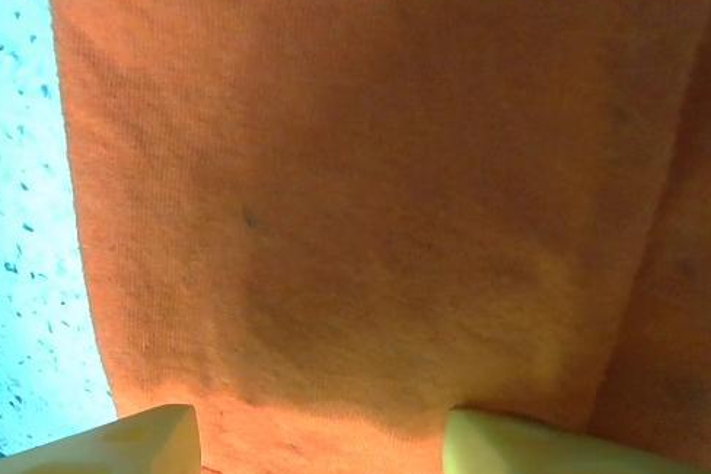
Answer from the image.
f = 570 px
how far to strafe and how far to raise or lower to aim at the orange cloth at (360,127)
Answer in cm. 0.4 cm right, 4.9 cm up
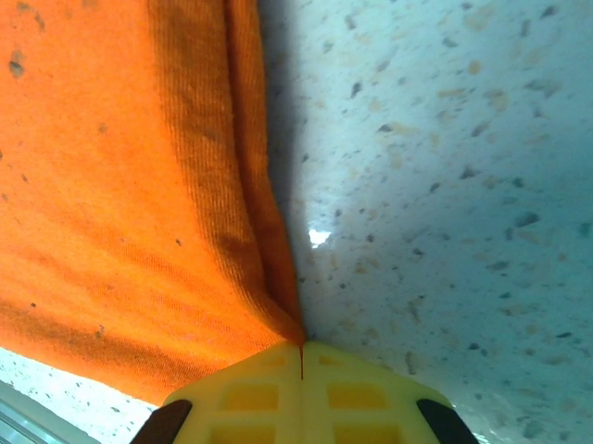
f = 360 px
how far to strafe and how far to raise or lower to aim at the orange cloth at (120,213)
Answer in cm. 5.0 cm left, 3.2 cm up
